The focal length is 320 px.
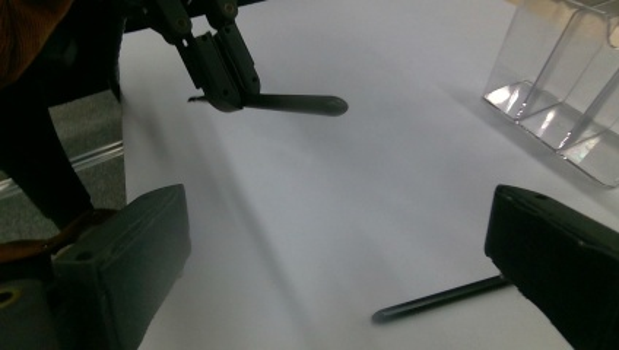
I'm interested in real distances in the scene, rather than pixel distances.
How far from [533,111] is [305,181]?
192mm

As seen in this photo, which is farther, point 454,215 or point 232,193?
point 232,193

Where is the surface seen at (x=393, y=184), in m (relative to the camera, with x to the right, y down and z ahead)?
(0.065, 0.008, 0.244)

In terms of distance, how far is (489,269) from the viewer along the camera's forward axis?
0.196m

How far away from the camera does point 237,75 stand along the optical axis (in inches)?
6.41

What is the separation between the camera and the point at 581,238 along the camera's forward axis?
63 millimetres

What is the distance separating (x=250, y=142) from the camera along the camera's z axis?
28.8 centimetres

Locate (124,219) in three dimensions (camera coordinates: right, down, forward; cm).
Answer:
(-4.1, 1.0, 7.0)

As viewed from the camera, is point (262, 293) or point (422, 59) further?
point (422, 59)

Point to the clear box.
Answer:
[562,94]

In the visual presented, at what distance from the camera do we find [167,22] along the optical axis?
0.471 feet

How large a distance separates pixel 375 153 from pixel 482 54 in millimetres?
193

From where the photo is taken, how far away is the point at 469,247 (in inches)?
8.14

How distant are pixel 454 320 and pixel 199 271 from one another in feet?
0.526

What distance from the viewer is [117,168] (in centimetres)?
121.7

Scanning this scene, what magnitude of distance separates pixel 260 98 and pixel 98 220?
0.368 metres

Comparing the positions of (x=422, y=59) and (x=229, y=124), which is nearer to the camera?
(x=229, y=124)

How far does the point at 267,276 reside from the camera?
0.674ft
